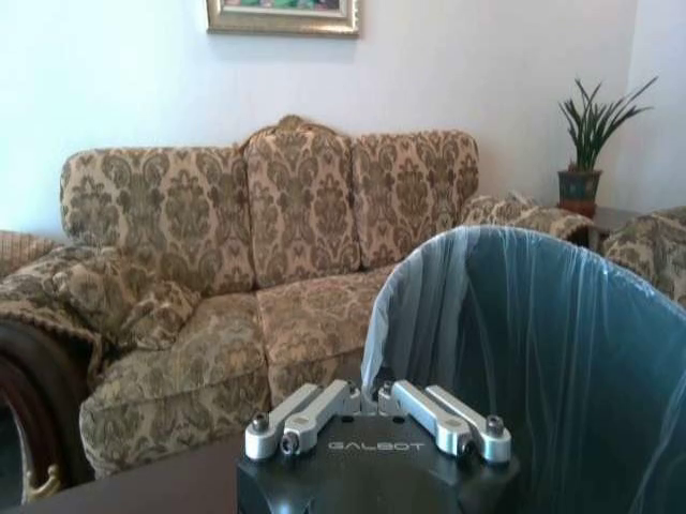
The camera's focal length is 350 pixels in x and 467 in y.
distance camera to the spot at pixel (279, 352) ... 1.17m.
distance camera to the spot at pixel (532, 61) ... 2.35m.
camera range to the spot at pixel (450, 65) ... 2.18m.
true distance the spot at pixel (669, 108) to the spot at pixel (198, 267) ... 3.14m.
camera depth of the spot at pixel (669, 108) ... 2.42m.
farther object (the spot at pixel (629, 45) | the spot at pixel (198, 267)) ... The spot at pixel (629, 45).
